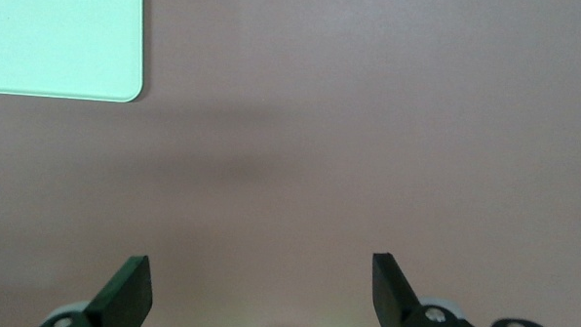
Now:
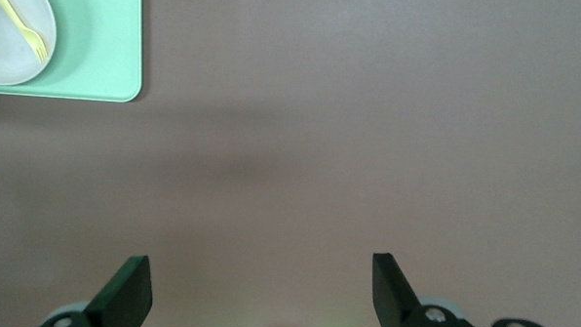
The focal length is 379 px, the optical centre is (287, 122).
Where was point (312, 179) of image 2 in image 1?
[313, 179]
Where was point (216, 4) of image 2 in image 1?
[217, 4]
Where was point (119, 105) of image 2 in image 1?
[120, 105]
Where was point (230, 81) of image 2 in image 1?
[231, 81]
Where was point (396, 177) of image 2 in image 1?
[396, 177]
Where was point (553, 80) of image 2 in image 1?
[553, 81]
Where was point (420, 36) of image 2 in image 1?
[421, 37]
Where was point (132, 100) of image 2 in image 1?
[132, 100]
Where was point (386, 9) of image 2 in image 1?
[387, 9]
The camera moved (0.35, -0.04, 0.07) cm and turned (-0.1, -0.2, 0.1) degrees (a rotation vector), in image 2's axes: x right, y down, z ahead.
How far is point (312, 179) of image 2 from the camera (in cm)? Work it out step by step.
Match in image 1: (313, 179)
Lens distortion: small
Corrected for the turn = (313, 179) rotated by (0.1, 0.2, -0.1) degrees = (314, 178)
Disparity in x = 314 - 312 = 2 px, too small to triangulate
Depth by eye ≈ 63.5 cm
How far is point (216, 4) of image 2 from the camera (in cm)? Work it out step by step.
Match in image 1: (217, 4)
Lens distortion: small
Corrected for the turn = (217, 4) rotated by (0.1, 0.2, -0.1) degrees = (218, 3)
Disparity in x = 218 - 216 = 2 px, too small to triangulate
Depth by eye ≈ 59.1 cm
